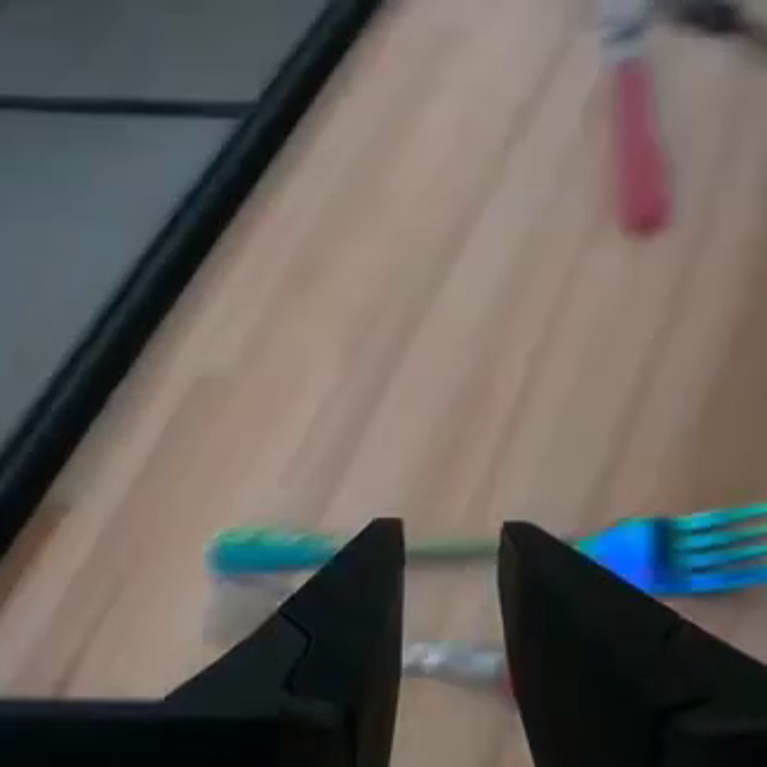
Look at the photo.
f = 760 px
Euclidean distance to the red handle at (643, 198) from fingertips - 25 centimetres
